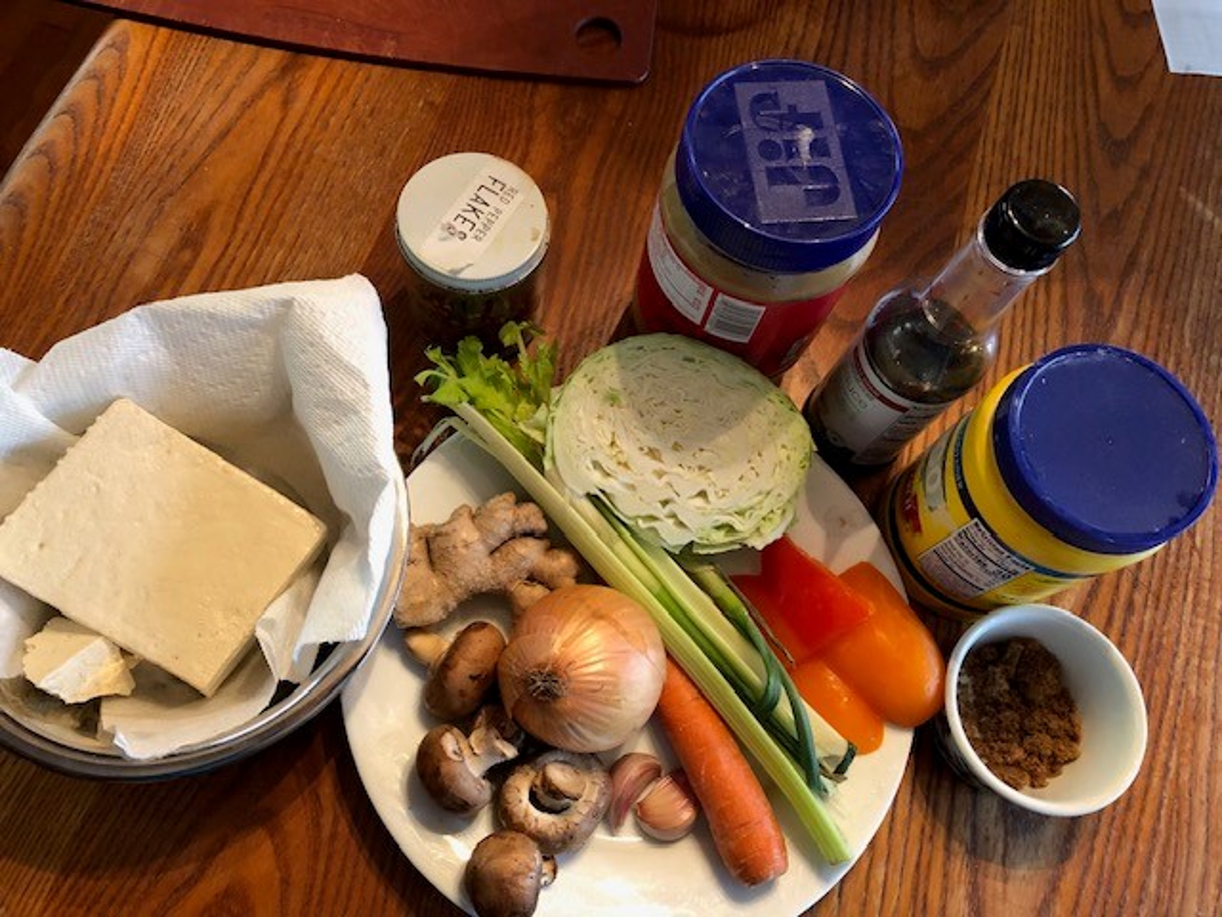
Query: From the camera, how far is the glass bottle with dark liquid at column 938, row 329 in centimetres? Leave out the unit.
Result: 60.6
Query: Estimate how far the glass bottle with dark liquid at column 938, row 329 lies from the yellow label jar at column 1053, row 482 in the physical scene. Use centimetres. Leave out the unit.
Result: 8.9
Query: Quick one: depth of the halved cabbage at column 680, row 442 in centimetres? Leave out the unit.
Result: 62.9
